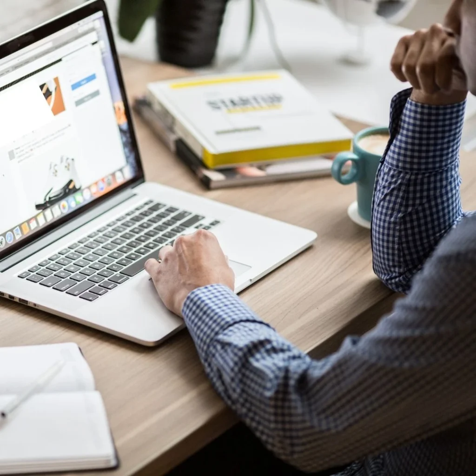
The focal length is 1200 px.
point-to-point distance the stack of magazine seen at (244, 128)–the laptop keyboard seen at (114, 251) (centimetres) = 33
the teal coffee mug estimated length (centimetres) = 12
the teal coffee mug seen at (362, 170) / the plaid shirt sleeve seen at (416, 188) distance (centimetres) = 12
